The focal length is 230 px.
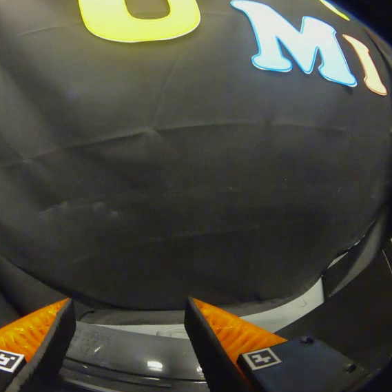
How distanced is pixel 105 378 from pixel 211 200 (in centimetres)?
55.1

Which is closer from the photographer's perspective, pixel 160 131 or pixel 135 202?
pixel 160 131

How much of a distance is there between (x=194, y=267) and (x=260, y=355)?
736 millimetres

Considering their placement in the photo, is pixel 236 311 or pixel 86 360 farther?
pixel 236 311

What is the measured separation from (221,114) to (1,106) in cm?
53.3

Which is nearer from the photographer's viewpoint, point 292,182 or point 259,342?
point 259,342

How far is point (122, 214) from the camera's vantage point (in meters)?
0.60

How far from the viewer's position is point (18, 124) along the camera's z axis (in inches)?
14.95

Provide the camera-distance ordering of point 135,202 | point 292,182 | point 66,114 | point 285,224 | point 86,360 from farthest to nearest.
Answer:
point 285,224 → point 292,182 → point 135,202 → point 66,114 → point 86,360

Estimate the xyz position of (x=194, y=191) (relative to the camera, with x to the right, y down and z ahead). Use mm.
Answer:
(-5, -15, 622)

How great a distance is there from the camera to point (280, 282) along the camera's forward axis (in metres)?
0.92

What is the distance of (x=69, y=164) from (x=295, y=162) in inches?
24.75

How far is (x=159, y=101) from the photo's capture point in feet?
1.62

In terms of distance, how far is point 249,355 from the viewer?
6.7cm

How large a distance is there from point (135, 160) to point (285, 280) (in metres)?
0.87

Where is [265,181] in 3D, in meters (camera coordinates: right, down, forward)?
(0.209, -0.052, 0.650)

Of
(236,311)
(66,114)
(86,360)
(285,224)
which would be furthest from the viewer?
(236,311)

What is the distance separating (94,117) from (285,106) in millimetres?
500

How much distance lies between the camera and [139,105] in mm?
485

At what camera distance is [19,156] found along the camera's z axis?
413mm

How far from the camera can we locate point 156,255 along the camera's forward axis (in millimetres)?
700

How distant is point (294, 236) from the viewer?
78.0cm

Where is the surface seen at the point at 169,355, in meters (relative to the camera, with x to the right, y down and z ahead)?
(-0.017, 0.235, 0.224)
